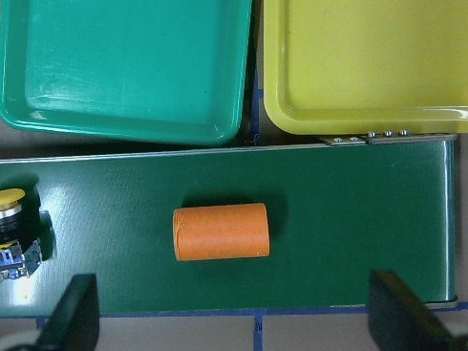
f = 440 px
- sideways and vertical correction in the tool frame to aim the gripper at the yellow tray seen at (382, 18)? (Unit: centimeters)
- It's 17.7 centimeters right and 12.9 centimeters up.
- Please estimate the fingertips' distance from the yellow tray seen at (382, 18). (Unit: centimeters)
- Looks like 38.1 centimeters.
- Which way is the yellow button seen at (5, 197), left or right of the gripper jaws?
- left
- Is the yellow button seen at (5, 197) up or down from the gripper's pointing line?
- Move the gripper down.
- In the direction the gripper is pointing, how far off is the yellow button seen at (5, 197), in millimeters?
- About 236 millimeters.
